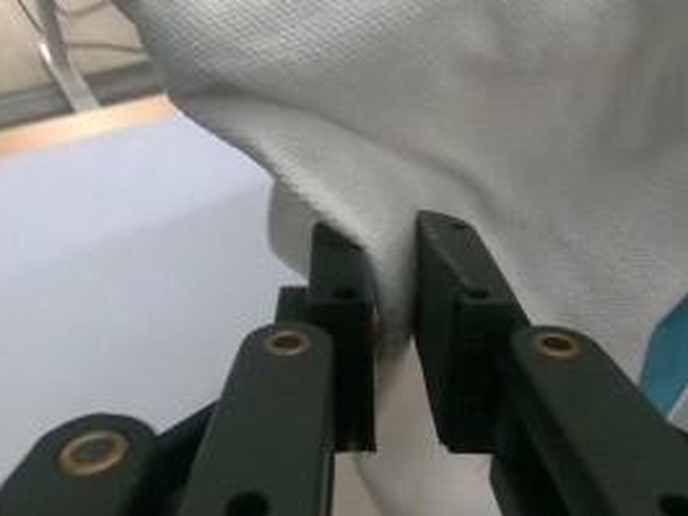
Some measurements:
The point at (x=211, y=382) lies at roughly 27.9 cm from the camera.
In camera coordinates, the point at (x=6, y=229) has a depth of 33.7 cm.
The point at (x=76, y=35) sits 186.4 cm from the camera.
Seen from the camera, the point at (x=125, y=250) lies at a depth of 33.5 cm.
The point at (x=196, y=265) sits 33.3 cm from the camera.
